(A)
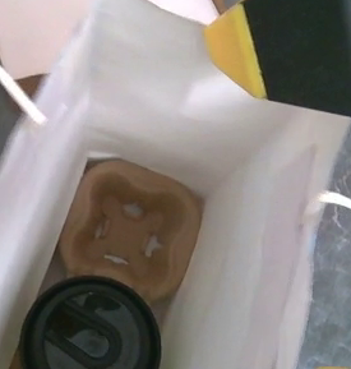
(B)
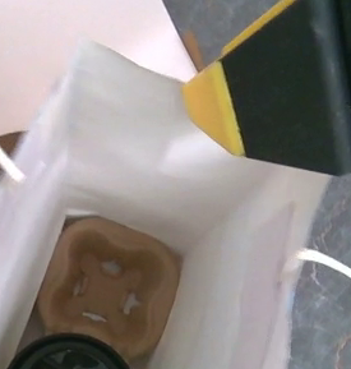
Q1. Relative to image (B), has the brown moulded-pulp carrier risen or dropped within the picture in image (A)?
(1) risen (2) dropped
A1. (1)

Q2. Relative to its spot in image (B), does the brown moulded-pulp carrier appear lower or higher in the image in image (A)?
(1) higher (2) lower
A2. (1)

